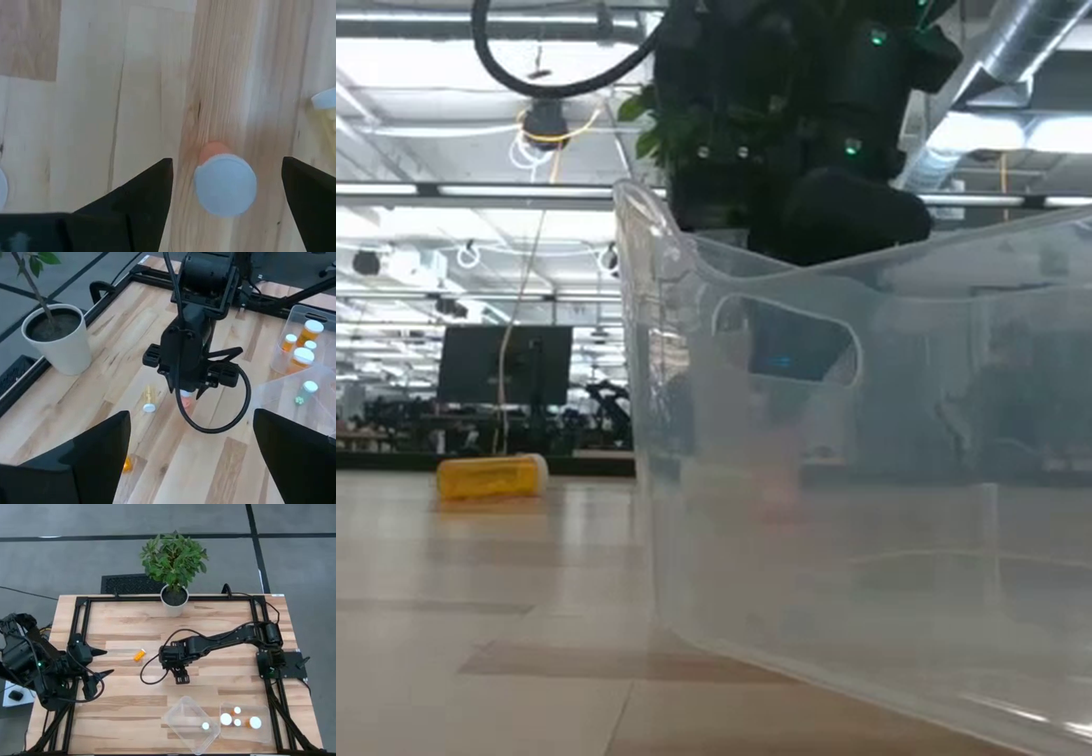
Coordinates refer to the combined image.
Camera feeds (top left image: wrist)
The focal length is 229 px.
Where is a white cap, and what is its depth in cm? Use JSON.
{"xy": [225, 183], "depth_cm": 9.5}
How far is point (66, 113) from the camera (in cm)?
15.3
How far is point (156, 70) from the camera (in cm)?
15.2
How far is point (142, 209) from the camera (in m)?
0.08
